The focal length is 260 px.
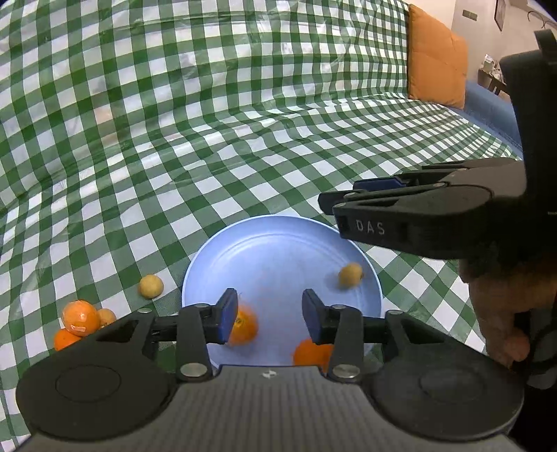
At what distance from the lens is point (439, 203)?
0.313 feet

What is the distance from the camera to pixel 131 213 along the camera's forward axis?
33.1cm

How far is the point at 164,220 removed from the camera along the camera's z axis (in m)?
0.330

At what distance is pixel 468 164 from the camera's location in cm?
14.4

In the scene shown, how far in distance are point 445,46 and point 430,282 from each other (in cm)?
113.5

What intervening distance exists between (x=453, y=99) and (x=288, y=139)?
1.054 meters

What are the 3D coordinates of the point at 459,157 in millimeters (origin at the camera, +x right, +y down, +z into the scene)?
(522, -208, 560)

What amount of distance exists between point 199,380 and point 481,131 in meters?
1.235

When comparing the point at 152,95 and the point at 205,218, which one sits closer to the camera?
the point at 205,218

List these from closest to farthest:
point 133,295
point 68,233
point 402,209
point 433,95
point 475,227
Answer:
point 475,227 < point 402,209 < point 133,295 < point 68,233 < point 433,95

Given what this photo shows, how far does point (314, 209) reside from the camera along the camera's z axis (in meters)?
0.371

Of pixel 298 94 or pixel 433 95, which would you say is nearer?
pixel 298 94

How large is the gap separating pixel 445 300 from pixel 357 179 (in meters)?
0.250

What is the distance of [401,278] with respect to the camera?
0.292 meters

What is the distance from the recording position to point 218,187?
0.380m

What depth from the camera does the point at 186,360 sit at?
64mm

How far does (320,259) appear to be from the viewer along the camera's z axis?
30.1 cm

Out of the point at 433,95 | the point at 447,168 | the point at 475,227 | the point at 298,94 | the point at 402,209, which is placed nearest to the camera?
the point at 475,227

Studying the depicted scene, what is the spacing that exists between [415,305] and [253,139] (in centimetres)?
39.0

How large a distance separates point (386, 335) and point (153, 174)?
41.8 cm

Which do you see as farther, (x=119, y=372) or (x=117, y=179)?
(x=117, y=179)

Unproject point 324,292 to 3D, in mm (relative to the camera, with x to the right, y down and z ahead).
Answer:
(58, 67, 274)

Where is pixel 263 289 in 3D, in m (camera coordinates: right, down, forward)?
(-0.009, 0.062, 0.275)
